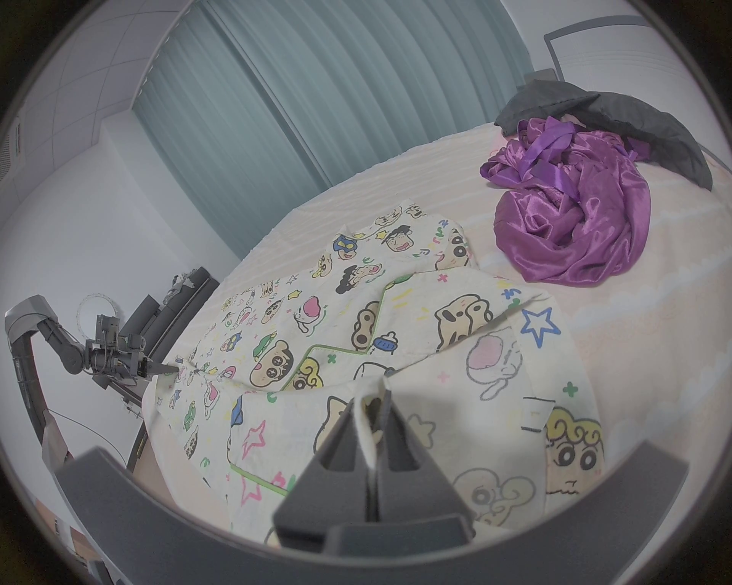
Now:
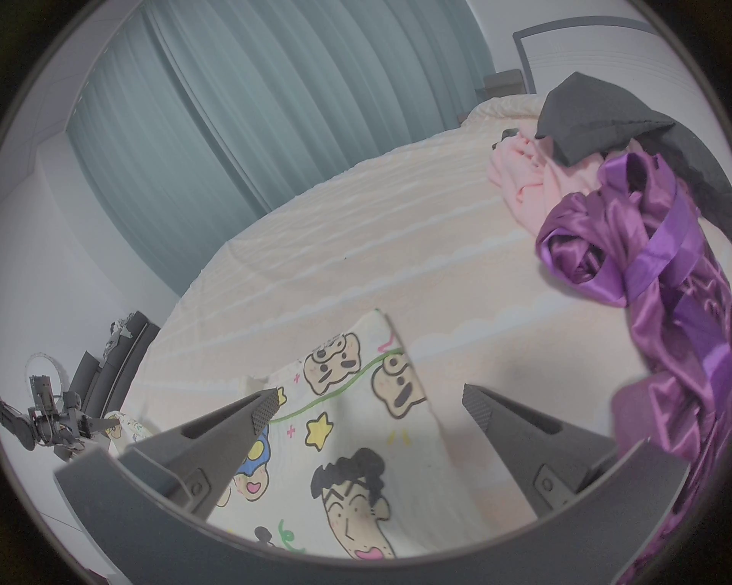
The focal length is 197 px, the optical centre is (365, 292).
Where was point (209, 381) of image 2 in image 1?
[309, 252]
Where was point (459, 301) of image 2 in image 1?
[447, 195]
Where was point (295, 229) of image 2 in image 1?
[361, 188]
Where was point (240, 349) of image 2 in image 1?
[332, 235]
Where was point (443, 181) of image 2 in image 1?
[461, 156]
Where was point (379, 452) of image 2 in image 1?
[406, 225]
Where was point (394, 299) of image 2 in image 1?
[419, 199]
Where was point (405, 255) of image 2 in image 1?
[428, 187]
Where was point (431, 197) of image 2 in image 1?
[451, 164]
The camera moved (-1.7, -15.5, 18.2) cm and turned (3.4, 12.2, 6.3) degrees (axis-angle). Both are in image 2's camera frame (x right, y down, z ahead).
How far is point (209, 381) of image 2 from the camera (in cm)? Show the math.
Match in image 1: (309, 252)
Lens distortion: too large to triangulate
Estimated depth ≈ 19.4 cm
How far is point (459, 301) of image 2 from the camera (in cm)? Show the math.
Match in image 1: (447, 195)
Lens distortion: too large to triangulate
Estimated depth ≈ 13.3 cm
